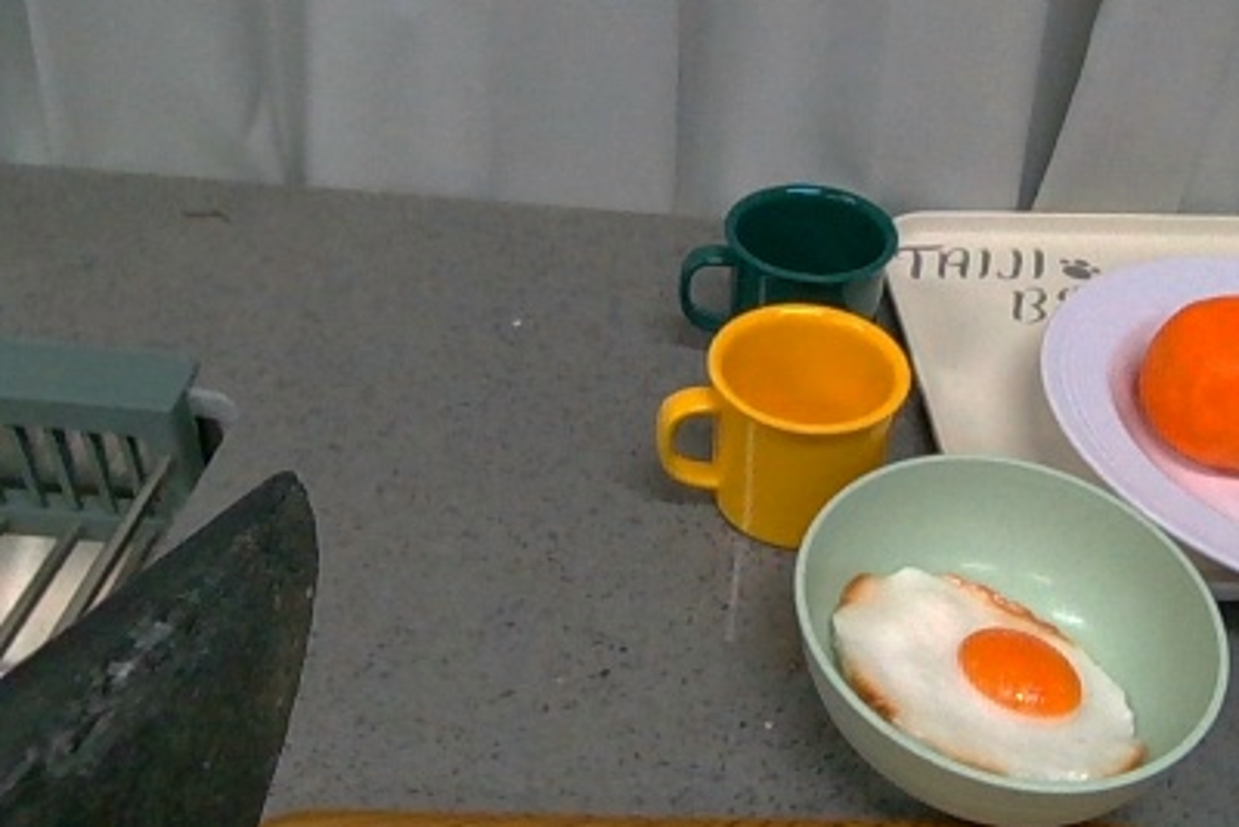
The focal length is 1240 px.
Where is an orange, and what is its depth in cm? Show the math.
Location: (1237, 370)
Endpoints: (1232, 295), (1232, 472)
Apparent size = 472 − 295 = 177 px
Real size ≈ 7.3 cm
Distance from the camera = focal length × real size / apparent size = 1240 × 7.3 / 177 = 51.1 cm
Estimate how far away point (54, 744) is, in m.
0.067
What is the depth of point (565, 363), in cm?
57.2
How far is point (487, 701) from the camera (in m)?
0.410
